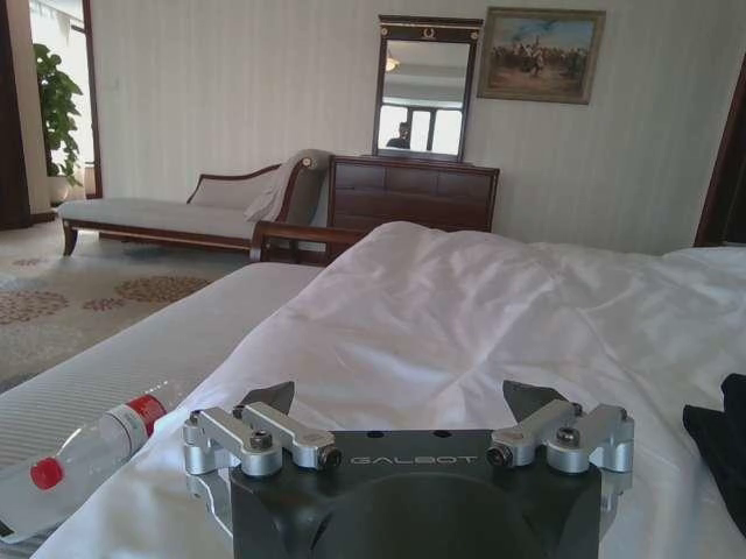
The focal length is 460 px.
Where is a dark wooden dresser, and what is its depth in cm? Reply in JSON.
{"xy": [374, 191], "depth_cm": 318.3}
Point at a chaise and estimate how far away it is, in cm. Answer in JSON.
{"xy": [298, 177], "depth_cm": 298.8}
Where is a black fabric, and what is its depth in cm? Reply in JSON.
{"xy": [718, 431], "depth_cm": 44.3}
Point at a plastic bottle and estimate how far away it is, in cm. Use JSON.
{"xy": [110, 439], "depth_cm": 57.3}
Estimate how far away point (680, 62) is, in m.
3.163
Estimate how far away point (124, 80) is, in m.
3.684
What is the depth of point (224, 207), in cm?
366.3
